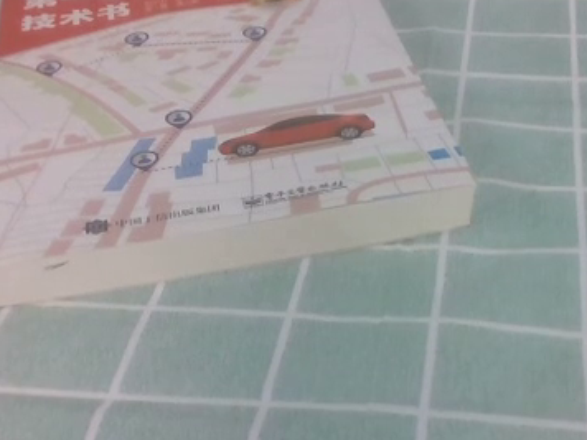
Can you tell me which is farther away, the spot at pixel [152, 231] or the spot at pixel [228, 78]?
The spot at pixel [228, 78]
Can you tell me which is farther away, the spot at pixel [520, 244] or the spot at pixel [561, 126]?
The spot at pixel [561, 126]
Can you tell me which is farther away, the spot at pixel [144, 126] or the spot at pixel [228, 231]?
The spot at pixel [144, 126]
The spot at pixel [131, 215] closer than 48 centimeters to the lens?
Yes
